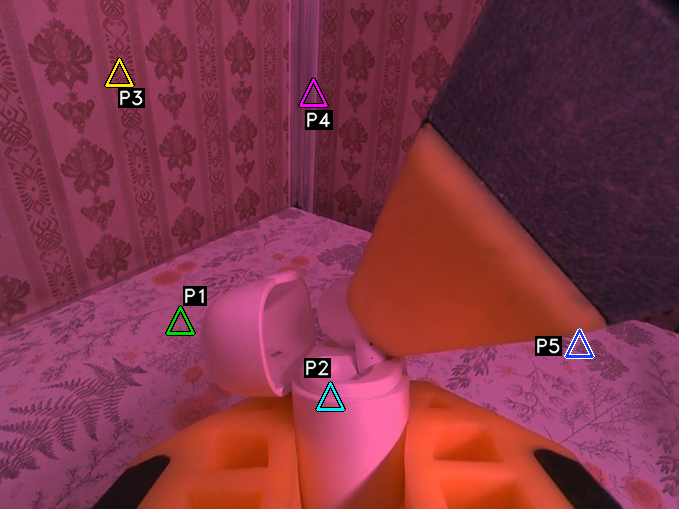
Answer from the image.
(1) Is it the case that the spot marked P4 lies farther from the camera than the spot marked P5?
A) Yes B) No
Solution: A)
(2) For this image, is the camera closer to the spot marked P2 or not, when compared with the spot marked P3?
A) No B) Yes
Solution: B)
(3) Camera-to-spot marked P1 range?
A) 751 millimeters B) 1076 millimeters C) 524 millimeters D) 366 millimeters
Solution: C)
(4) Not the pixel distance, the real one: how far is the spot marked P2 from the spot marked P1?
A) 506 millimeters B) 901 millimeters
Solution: A)
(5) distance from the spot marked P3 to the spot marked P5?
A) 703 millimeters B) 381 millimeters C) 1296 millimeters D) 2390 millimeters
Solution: A)
